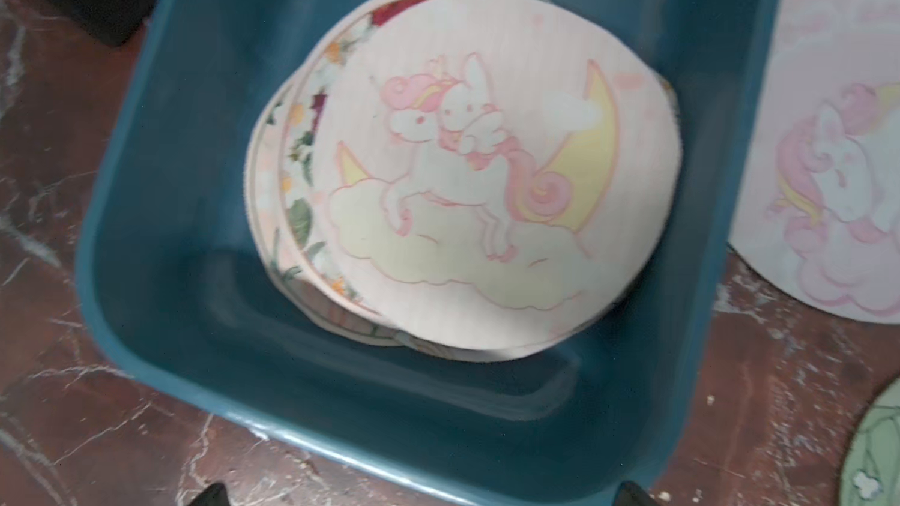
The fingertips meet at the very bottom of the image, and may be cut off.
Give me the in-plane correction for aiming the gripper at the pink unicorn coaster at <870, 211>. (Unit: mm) Right by 234 millimetres, then up by 20 millimetres.
